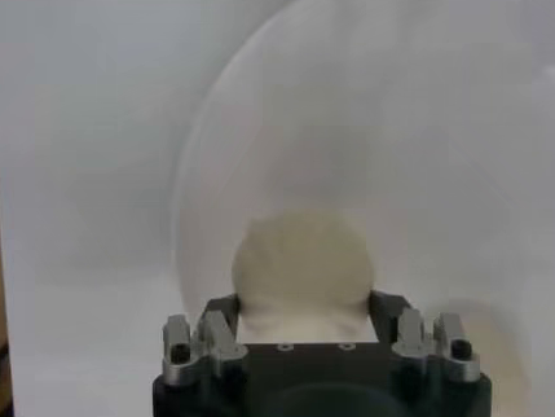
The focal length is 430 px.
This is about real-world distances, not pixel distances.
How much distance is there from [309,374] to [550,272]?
19.6 centimetres

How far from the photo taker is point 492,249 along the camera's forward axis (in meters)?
0.260

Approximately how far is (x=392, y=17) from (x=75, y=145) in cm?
20.3

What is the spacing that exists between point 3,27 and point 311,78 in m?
0.188

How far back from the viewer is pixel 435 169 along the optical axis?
257 mm

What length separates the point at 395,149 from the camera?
25.6 cm

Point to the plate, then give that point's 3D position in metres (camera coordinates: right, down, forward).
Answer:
[490,156], at (0.130, -0.032, 0.254)

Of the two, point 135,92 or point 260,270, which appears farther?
point 135,92

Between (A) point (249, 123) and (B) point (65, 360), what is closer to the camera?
(A) point (249, 123)

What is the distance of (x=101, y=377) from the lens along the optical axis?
275 millimetres

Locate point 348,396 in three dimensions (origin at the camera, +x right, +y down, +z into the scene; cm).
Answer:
(2.2, 5.9, 13.3)

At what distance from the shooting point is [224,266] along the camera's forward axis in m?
0.258

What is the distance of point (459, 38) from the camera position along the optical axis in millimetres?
244

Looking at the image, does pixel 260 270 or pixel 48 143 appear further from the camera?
pixel 48 143

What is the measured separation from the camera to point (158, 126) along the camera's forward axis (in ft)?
0.856

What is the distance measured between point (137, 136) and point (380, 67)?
0.496 feet

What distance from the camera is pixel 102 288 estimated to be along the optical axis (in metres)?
0.270

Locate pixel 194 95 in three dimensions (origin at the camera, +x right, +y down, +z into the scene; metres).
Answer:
(-0.050, -0.068, 0.259)
